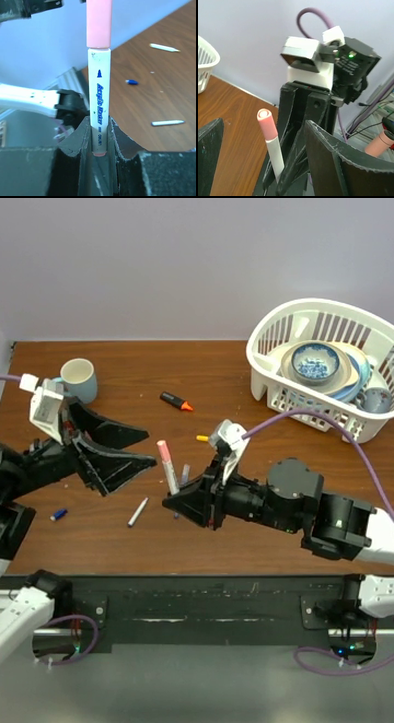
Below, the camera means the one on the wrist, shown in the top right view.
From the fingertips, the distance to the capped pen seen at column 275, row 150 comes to 53 mm.
